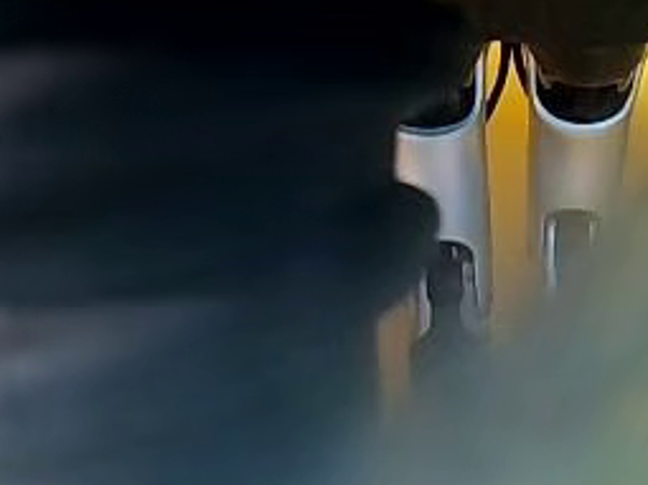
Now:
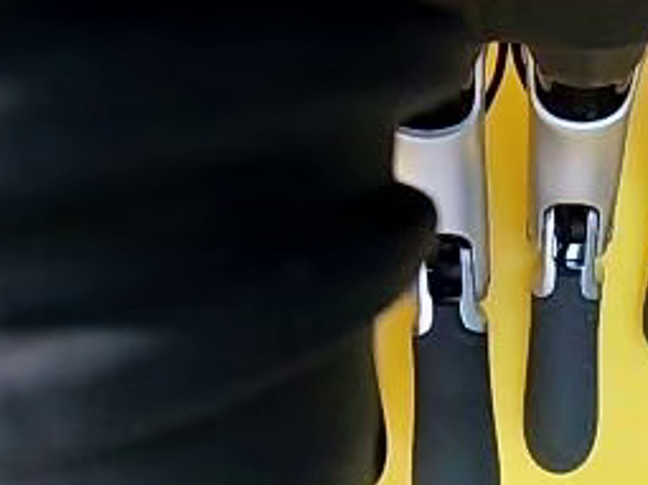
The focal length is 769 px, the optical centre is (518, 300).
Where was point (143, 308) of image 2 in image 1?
on the gripper
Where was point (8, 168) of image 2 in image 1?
on the gripper
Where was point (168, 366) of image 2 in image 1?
on the gripper
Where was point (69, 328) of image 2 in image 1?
on the gripper
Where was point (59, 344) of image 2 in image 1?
on the gripper
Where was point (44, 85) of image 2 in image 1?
on the gripper
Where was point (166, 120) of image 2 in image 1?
on the gripper
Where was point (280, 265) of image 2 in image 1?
on the gripper
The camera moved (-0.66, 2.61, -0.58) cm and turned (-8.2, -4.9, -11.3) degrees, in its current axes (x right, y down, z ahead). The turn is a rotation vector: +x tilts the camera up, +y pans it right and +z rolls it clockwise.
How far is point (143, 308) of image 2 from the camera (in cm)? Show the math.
Same point in image 1: it moves with the camera, so can't triangulate
Depth ~ 4.9 cm
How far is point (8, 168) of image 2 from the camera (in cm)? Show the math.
Same point in image 1: it moves with the camera, so can't triangulate
Depth ~ 4.3 cm
